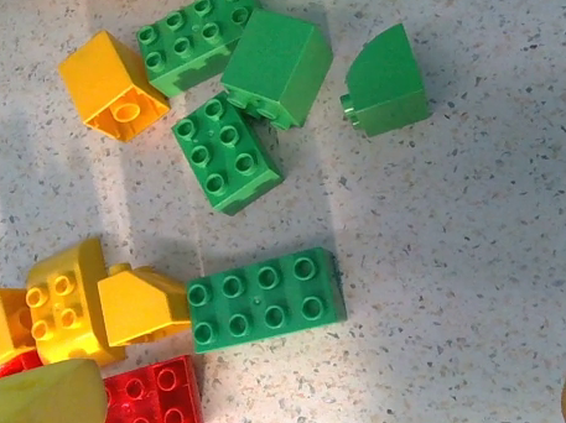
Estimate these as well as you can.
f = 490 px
Operator: With y measured upward from the image's bottom edge, which of the yellow lego at column 115, row 99 or the green brick at column 233, row 168 comes first when sorting by y ascending?
Robot: The green brick
Operator: Using only one horizontal arrow key, which one, left or right, walks a crosshair from the green brick at column 233, row 168 onto the yellow lego at column 115, row 99?
Robot: Left
Operator: If I want a cropped picture showing the yellow lego at column 115, row 99 without the green lego at column 286, row 294, should I cut from the left or right side?
Robot: Right
Operator: Reading the image from its top edge downward, does the smooth green block at column 275, row 74 come before the green lego at column 286, row 294?
Robot: Yes
Operator: Cutting away the image from the bottom up, is the yellow lego at column 115, row 99 gone before the green lego at column 286, row 294?
Robot: No
